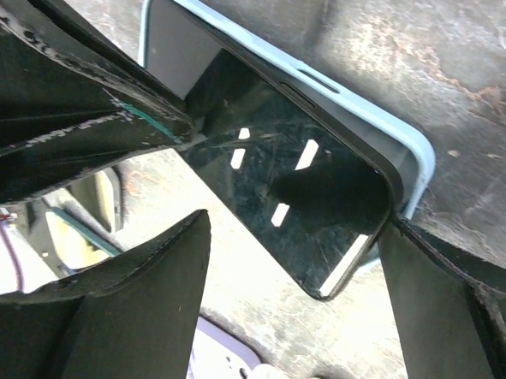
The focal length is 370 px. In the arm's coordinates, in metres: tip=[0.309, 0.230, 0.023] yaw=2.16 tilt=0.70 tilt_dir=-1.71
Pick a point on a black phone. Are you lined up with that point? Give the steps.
Black phone: pixel (303, 181)
Going straight down, the gripper lands at: (296, 216)
Offset right in the picture ≈ 0.005 m
Offset up in the picture ≈ 0.018 m
Picture right, in the arm's axes = (cos(yaw), sin(yaw)) = (cos(2.16), sin(2.16)) = (-0.556, 0.831)
Picture up, in the arm's axes = (-sin(yaw), cos(yaw)) = (-0.831, -0.556)
Move = offset right · picture right + offset up · picture up = 0.005 · (-0.556, 0.831) + 0.018 · (-0.831, -0.556) = (-0.018, -0.006) m
New position = tip + move = (0.309, 0.230) + (-0.018, -0.006) = (0.291, 0.224) m
Distance to move = √((-0.018)² + (-0.006)²) = 0.019 m
Lined up (within 0.02 m)? 0.019 < 0.02, so yes
